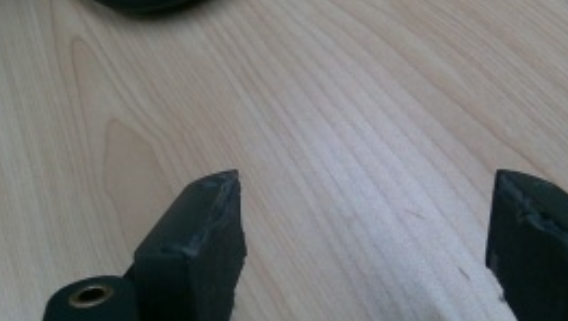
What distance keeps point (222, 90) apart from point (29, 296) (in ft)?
0.34

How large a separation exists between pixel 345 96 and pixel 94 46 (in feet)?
0.41

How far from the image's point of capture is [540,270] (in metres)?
0.08

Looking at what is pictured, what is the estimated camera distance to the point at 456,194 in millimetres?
159

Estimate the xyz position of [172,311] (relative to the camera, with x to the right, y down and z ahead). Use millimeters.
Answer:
(-17, 23, 72)

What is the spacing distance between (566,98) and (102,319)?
0.572 ft

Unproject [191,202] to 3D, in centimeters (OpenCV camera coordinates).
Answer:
(-1.7, 0.8, 8.8)

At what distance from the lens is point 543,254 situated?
0.08 metres

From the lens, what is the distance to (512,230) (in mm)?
86

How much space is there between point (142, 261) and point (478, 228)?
11.7 centimetres

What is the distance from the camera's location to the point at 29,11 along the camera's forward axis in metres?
0.25

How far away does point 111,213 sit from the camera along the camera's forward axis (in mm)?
181

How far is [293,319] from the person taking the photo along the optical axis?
5.81 inches

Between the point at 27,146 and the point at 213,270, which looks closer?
the point at 213,270

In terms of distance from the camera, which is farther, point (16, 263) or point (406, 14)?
point (406, 14)

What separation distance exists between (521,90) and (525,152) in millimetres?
29

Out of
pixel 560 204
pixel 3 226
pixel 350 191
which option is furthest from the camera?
pixel 3 226

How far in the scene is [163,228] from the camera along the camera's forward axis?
0.08m

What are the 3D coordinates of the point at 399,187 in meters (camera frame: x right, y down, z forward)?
(0.041, 0.010, 0.164)

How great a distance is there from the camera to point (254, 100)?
196 mm

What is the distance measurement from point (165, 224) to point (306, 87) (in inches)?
4.95

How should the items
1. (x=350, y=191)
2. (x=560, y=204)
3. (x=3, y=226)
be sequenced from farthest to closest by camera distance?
(x=3, y=226)
(x=350, y=191)
(x=560, y=204)

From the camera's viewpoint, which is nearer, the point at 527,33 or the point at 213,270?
the point at 213,270
